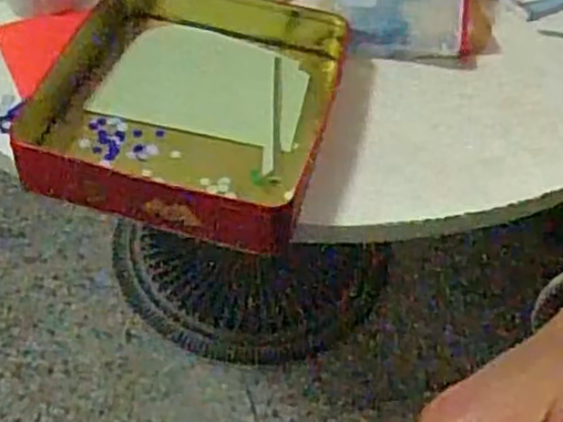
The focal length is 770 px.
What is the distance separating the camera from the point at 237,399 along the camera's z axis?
1323 mm

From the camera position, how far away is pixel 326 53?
76.3cm

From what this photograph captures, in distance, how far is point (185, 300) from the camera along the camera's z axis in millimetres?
1393

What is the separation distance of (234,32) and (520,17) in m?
0.313

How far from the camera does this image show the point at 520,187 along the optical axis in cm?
70.1

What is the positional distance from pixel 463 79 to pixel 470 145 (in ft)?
0.285

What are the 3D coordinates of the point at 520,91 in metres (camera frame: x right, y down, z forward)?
(0.238, -0.120, 0.775)

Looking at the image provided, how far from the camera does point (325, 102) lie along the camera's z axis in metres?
0.745

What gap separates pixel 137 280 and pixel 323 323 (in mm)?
340

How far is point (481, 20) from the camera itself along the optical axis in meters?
0.815

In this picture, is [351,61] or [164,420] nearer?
[351,61]

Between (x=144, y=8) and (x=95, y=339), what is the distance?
76.4cm

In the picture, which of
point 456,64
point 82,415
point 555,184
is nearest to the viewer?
point 555,184

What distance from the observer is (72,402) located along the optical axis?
1285 millimetres

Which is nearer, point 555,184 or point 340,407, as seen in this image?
point 555,184

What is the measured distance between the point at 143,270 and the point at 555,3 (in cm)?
84.4

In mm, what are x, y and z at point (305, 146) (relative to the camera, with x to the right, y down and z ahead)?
(22, -59, 707)

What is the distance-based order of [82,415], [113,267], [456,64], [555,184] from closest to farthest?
[555,184], [456,64], [82,415], [113,267]

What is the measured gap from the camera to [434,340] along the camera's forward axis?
135.5cm

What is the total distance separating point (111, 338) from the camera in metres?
1.362

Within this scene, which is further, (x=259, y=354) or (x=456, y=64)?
(x=259, y=354)

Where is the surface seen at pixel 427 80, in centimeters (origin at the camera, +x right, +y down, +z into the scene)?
(14.5, -13.1, 77.0)

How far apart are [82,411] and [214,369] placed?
0.230 metres
